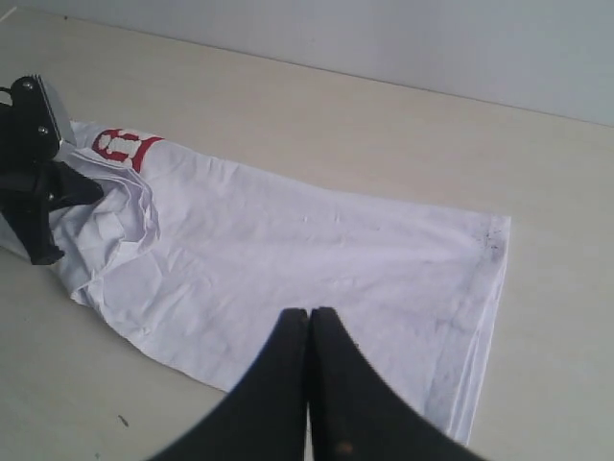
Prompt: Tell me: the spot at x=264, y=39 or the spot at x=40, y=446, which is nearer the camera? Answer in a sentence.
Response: The closer one is the spot at x=40, y=446.

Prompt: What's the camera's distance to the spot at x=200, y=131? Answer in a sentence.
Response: The depth is 616 mm.

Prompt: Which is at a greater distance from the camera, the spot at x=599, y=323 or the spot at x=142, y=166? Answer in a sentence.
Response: The spot at x=142, y=166 is further.

